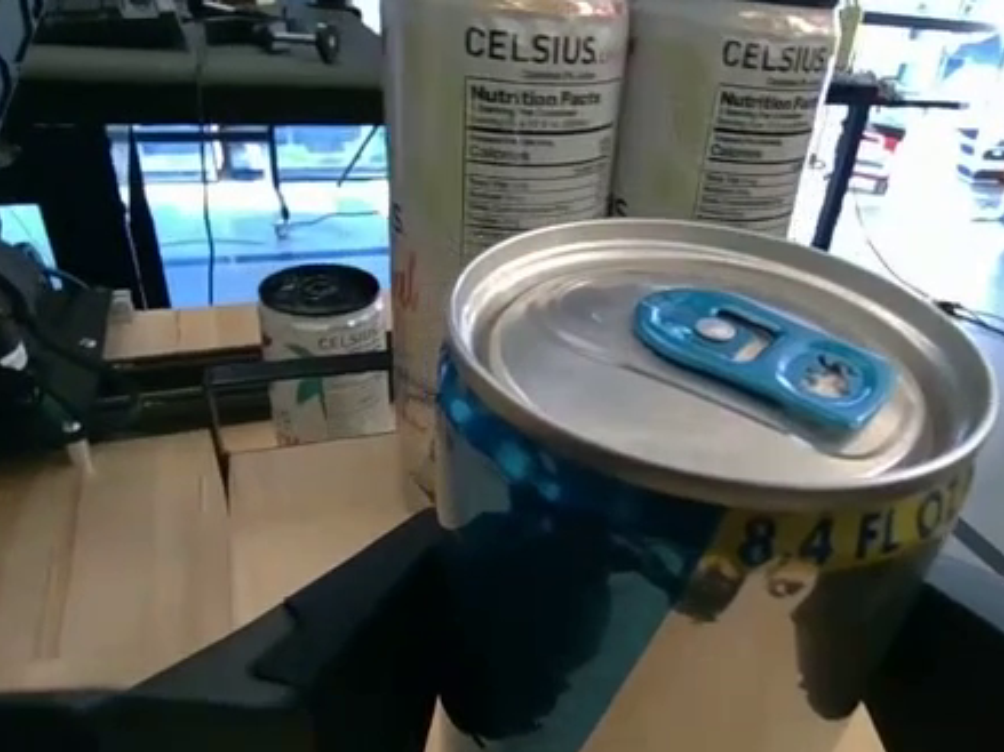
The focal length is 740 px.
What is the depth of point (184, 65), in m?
0.75
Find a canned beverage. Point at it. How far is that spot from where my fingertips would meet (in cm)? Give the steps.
Where the fingertips would meet: pixel (660, 536), depth: about 10.9 cm
Canned beverage: pixel (712, 364), depth: about 7.7 cm
Ahead = object depth - fingertip depth = 7.7 - 10.9 = -3.2 cm
Right of the fingertips: about 0.2 cm
Down from the fingertips: about -2.3 cm
Distance = sqrt(ahead^2 + right^2 + down^2) = sqrt((-3.2)^2 + 0.2^2 + (-2.3)^2) = 3.9 cm
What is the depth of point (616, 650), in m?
0.07
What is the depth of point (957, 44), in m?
3.71
